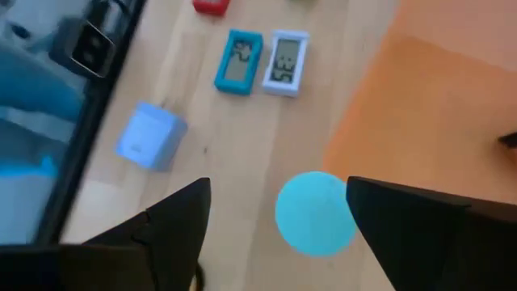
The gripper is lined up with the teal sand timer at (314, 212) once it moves 0.021 m right and 0.027 m down.
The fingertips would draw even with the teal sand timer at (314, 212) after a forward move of 0.023 m.
